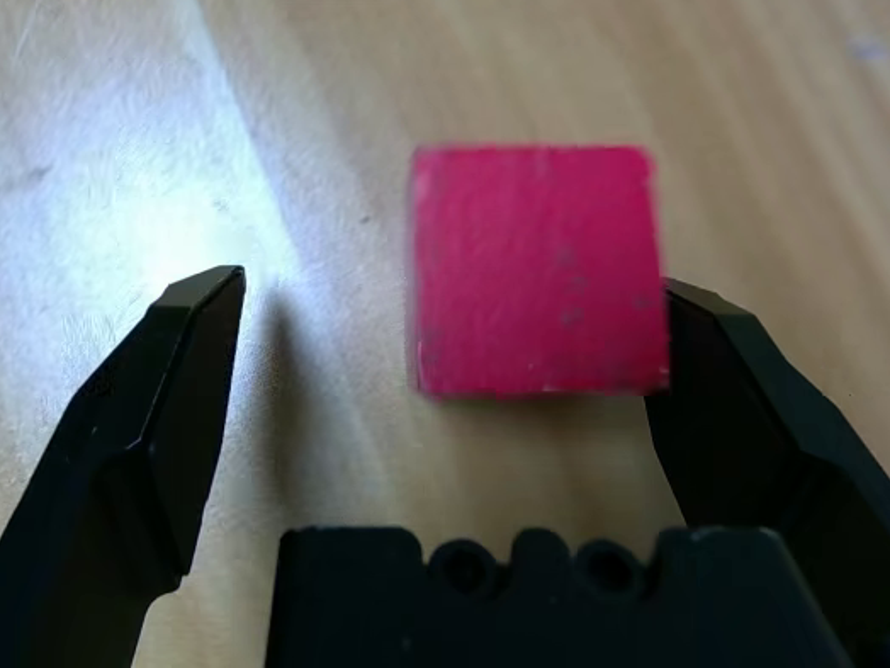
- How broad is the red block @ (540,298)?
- 4.0 centimetres
